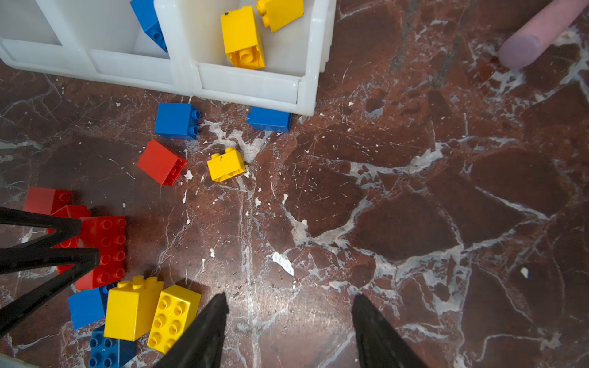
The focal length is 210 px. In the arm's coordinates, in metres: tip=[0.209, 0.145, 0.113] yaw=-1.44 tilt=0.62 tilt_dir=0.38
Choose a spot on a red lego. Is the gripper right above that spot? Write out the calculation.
Red lego: pixel (162, 165)
Spot straight below the gripper: (304, 255)
Offset right in the image ~ -0.143 m
Offset up in the image ~ 0.085 m
Image right, in the arm's axes = (cos(yaw), sin(yaw)) = (cos(-1.44), sin(-1.44)) = (0.130, -0.991)
Image up, in the arm's axes = (-sin(yaw), cos(yaw)) = (0.991, 0.130)
Move = offset right * image right + offset up * image up = -0.143 * (0.130, -0.991) + 0.085 * (0.991, 0.130) = (0.066, 0.153) m
Target = tip + move = (0.209, 0.145) + (0.066, 0.153) = (0.275, 0.298) m
Length of the move = sqrt(0.066**2 + 0.153**2) = 0.167 m
Lined up (within 0.02 m)? 0.167 >= 0.02, so no
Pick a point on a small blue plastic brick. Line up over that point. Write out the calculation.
Small blue plastic brick: pixel (264, 119)
Spot straight below the gripper: (304, 255)
Offset right in the image ~ -0.034 m
Offset up in the image ~ 0.123 m
Image right, in the arm's axes = (cos(yaw), sin(yaw)) = (cos(-1.44), sin(-1.44)) = (0.130, -0.991)
Image up, in the arm's axes = (-sin(yaw), cos(yaw)) = (0.991, 0.130)
Move = offset right * image right + offset up * image up = -0.034 * (0.130, -0.991) + 0.123 * (0.991, 0.130) = (0.117, 0.050) m
Target = tip + move = (0.209, 0.145) + (0.117, 0.050) = (0.326, 0.195) m
Length of the move = sqrt(0.117**2 + 0.050**2) = 0.127 m
Lined up already (within 0.02 m)? 0.127 >= 0.02, so no
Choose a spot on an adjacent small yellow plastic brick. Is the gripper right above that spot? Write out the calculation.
Adjacent small yellow plastic brick: pixel (132, 305)
Spot straight below the gripper: (304, 255)
Offset right in the image ~ -0.154 m
Offset up in the image ~ -0.039 m
Image right, in the arm's axes = (cos(yaw), sin(yaw)) = (cos(-1.44), sin(-1.44)) = (0.130, -0.991)
Image up, in the arm's axes = (-sin(yaw), cos(yaw)) = (0.991, 0.130)
Move = offset right * image right + offset up * image up = -0.154 * (0.130, -0.991) + (-0.039) * (0.991, 0.130) = (-0.059, 0.148) m
Target = tip + move = (0.209, 0.145) + (-0.059, 0.148) = (0.150, 0.293) m
Length of the move = sqrt((-0.059)**2 + 0.148**2) = 0.159 m
Lined up (within 0.02 m)? 0.159 >= 0.02, so no
